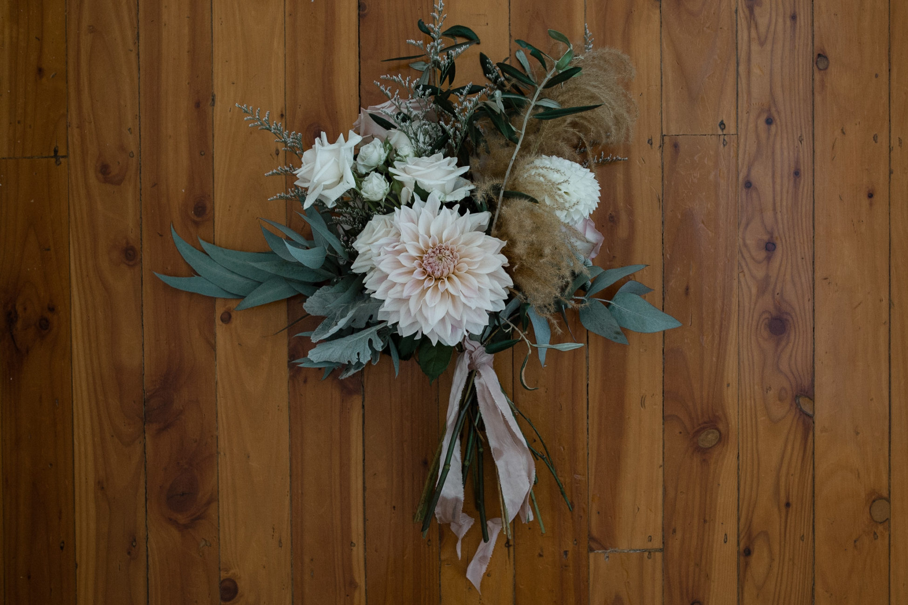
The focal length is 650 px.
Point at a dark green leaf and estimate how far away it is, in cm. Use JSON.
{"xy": [213, 268], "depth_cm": 72.6}
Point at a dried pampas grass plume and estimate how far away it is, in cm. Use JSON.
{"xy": [537, 252], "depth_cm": 61.0}
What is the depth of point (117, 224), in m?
0.751
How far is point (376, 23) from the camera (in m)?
0.739
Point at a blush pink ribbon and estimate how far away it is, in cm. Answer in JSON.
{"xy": [500, 449], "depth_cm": 69.0}
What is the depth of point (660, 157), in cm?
73.5
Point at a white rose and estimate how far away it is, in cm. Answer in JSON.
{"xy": [434, 176], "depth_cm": 59.0}
